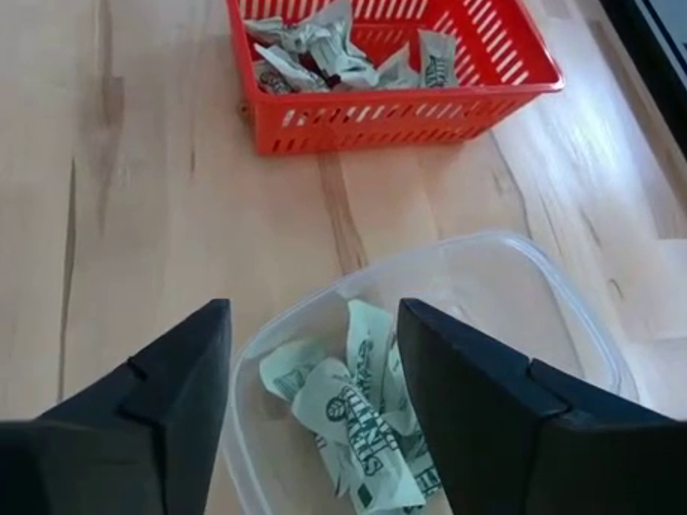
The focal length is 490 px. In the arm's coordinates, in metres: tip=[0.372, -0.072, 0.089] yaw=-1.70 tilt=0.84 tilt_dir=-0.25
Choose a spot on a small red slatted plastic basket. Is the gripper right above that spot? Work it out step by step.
Small red slatted plastic basket: pixel (464, 5)
Where the gripper would land: (276, 394)
Gap right in the image ≈ 0.102 m
Gap up in the image ≈ 0.213 m
Image right, in the arm's axes = (cos(yaw), sin(yaw)) = (cos(-1.70), sin(-1.70)) = (-0.129, -0.992)
Image up, in the arm's axes = (-sin(yaw), cos(yaw)) = (0.992, -0.129)
Move = gap right × image right + gap up × image up = 0.102 × (-0.129, -0.992) + 0.213 × (0.992, -0.129) = (0.198, -0.129) m
Target = tip + move = (0.372, -0.072) + (0.198, -0.129) = (0.570, -0.201) m
Length of the move = √(0.198² + (-0.129)²) = 0.236 m
Lined up (within 0.02 m)? 0.236 ≥ 0.02, so no
